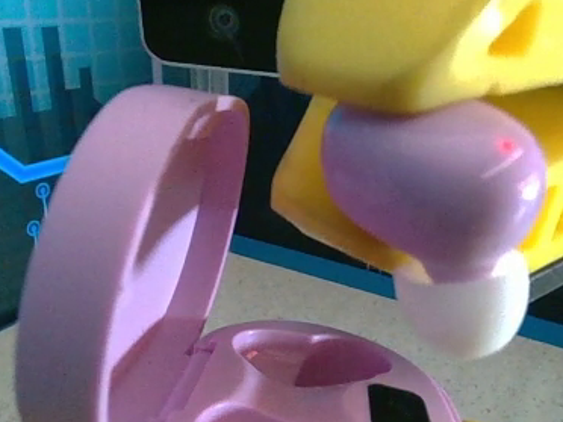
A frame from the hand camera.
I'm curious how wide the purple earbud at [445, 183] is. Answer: 1.8 centimetres
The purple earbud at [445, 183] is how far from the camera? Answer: 4.7 centimetres
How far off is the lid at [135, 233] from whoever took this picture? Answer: 5.1 centimetres
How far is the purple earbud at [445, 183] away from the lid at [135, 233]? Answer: 2.6 centimetres
